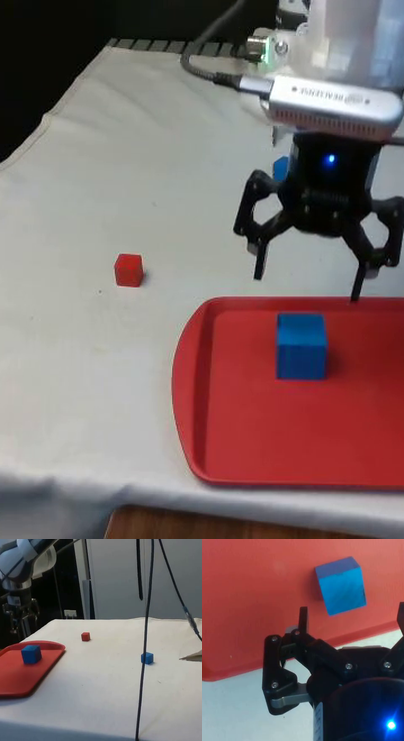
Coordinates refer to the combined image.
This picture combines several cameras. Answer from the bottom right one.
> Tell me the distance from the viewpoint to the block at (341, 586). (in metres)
It's 0.294 metres away.
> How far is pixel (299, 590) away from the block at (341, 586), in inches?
They're about 2.9 inches apart.
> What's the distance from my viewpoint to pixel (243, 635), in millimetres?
Around 382 millimetres.
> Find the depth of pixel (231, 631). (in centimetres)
I'd estimate 37.7 centimetres.
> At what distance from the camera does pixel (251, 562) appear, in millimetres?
About 326 millimetres.
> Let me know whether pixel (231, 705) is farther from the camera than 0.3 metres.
Yes.
